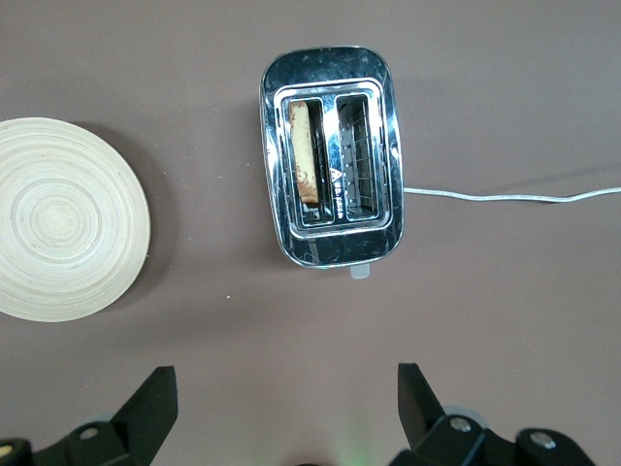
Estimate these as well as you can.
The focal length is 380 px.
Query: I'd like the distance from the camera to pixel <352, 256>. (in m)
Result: 0.439 meters
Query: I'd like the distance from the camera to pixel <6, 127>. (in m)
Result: 0.526 meters
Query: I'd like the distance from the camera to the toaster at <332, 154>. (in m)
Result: 0.423 meters
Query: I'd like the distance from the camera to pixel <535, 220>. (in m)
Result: 0.640 meters
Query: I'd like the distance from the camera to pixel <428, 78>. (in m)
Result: 0.595 meters
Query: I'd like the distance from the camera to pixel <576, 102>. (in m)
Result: 0.615 meters
